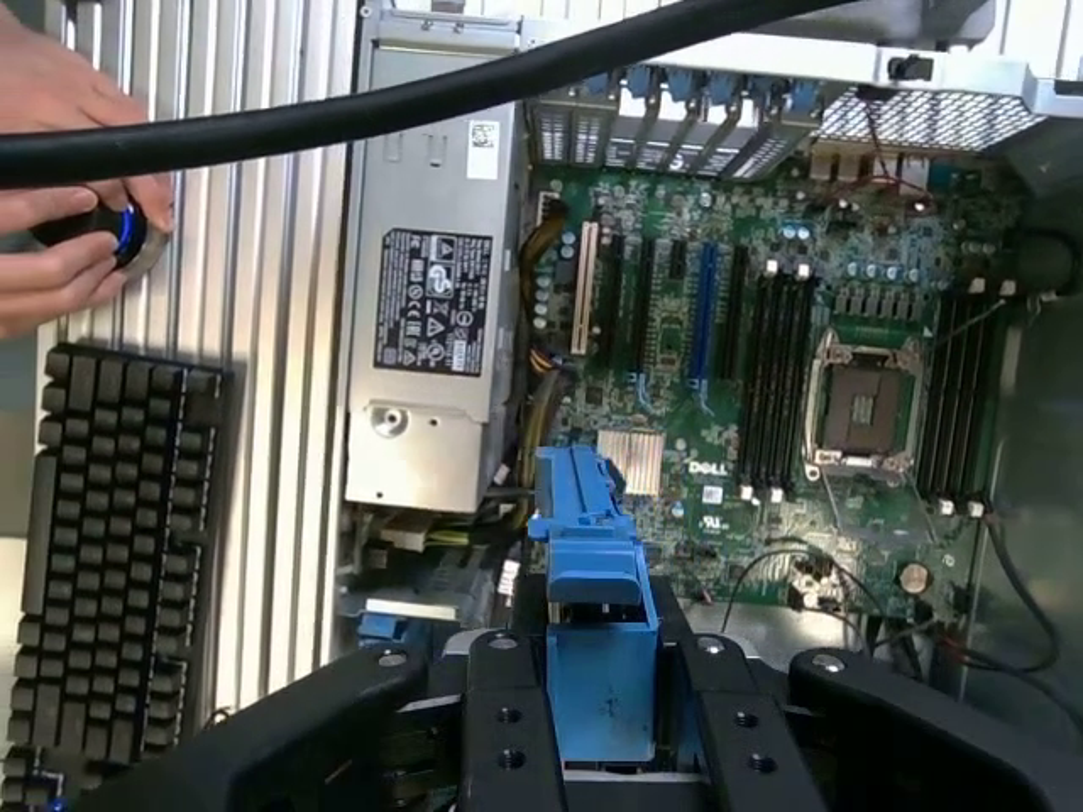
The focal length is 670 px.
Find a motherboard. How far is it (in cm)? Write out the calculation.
Pixel: (796, 362)
Opposite edges: (770, 602), (777, 174)
Span in the image = √((777 - 770)² + (602 - 174)²) = 428 px
Actual span ≈ 29.7 cm
Distance = focal length · actual span / span in the image = 670 · 29.7 / 428 = 46.5 cm
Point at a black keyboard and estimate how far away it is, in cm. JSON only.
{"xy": [109, 559], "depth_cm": 46.7}
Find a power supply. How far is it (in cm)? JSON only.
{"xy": [434, 322], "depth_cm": 31.0}
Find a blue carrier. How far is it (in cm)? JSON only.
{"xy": [599, 599], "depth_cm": 12.0}
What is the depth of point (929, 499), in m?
0.46
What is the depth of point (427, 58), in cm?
29.5
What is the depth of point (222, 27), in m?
0.46
